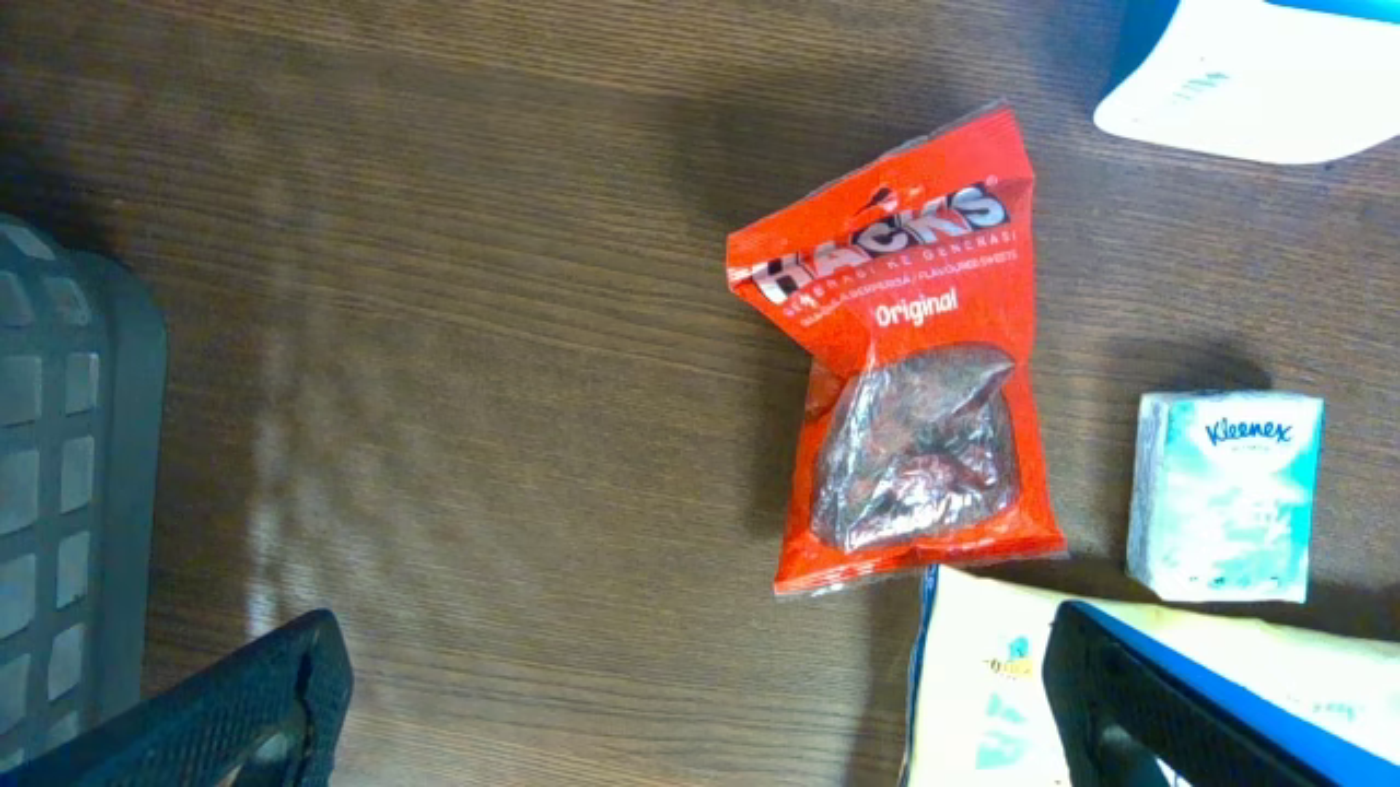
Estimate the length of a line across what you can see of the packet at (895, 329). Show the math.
Physical span ≈ 14.2 cm
Edges: (871, 164), (931, 562)
Apparent span = √((931 - 871)² + (562 - 164)²) = 402 px
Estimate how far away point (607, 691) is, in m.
0.303
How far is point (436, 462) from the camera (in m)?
0.296
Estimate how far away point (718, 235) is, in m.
0.277
